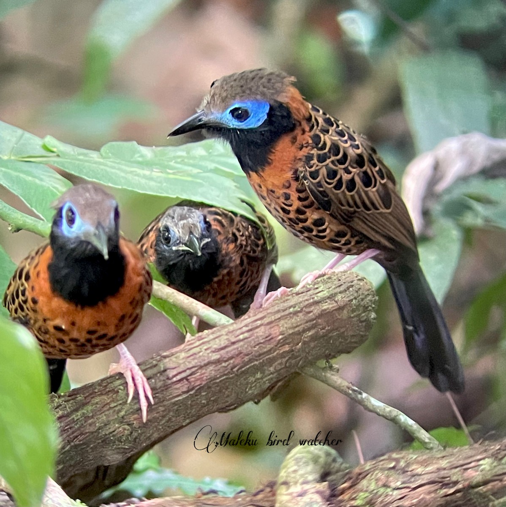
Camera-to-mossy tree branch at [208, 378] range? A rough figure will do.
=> approximately 36 cm
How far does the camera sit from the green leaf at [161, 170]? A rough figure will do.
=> approximately 36 cm
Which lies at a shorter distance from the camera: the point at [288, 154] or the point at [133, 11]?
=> the point at [288, 154]
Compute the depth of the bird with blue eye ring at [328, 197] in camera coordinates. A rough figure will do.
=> approximately 40 cm
